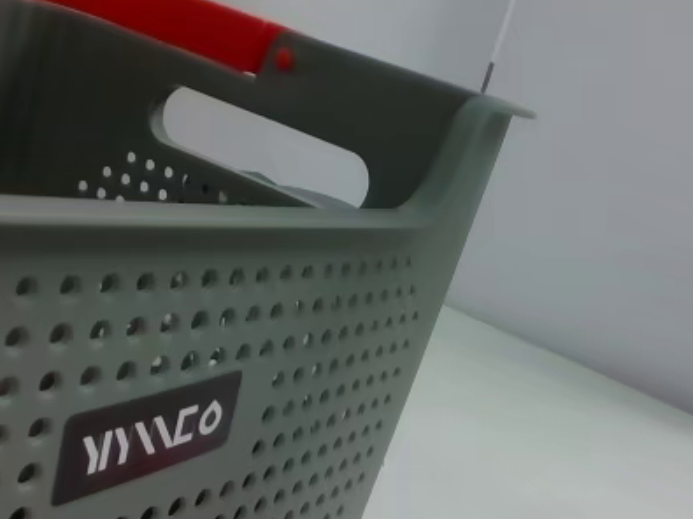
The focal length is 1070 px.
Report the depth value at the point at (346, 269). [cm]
About 29.6 centimetres
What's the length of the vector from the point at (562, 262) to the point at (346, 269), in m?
About 0.607 metres
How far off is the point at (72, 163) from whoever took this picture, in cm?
About 48.8 centimetres
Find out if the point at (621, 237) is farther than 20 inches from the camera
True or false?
True
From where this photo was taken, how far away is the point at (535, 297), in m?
About 0.889 metres
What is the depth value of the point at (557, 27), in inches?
About 34.0 inches
